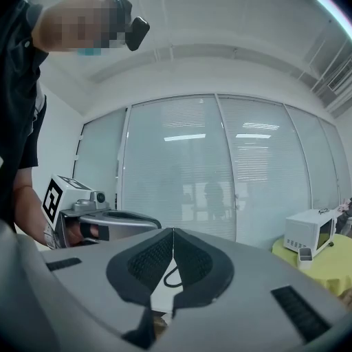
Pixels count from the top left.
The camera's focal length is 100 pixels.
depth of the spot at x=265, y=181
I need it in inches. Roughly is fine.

31 in.

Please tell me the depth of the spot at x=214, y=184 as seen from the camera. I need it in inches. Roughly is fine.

34 in.

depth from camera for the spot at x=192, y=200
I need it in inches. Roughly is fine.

34 in.

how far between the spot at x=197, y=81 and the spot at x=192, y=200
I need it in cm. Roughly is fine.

146 cm.

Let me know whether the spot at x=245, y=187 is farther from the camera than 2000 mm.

Nope.

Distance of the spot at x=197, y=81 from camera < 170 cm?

Yep.

